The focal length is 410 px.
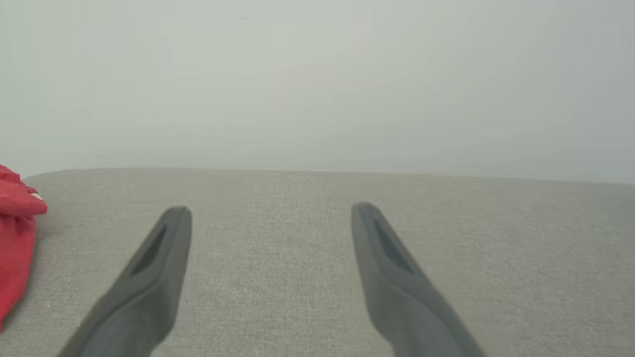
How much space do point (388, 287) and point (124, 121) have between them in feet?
2.26

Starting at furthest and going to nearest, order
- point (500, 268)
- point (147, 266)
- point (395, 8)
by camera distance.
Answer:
point (395, 8)
point (500, 268)
point (147, 266)

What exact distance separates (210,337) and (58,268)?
0.15 m

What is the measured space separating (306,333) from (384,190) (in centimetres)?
22.7

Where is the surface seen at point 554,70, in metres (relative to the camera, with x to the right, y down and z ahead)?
(0.360, -0.164, 0.633)

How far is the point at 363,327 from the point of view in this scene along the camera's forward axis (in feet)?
0.88

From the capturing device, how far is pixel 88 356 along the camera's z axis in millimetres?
62

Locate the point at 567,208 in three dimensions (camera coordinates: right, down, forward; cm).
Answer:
(25.8, 3.1, 42.8)

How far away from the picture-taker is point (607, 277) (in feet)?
1.07

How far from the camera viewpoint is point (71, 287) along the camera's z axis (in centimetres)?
29.1

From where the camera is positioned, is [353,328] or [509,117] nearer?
[353,328]

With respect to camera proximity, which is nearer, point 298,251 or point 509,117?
point 298,251

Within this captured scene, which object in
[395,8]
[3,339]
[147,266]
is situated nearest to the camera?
[147,266]

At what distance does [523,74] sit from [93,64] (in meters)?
0.67

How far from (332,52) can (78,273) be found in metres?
0.46

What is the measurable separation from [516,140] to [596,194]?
0.753 ft

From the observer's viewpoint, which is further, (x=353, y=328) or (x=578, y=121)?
(x=578, y=121)

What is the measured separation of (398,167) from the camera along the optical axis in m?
0.70

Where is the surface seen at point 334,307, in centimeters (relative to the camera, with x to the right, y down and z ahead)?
(1.2, 9.1, 28.4)

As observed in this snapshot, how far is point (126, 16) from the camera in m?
0.59

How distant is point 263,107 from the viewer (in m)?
0.66

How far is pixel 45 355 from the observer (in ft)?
0.78

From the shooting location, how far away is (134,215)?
15.20 inches
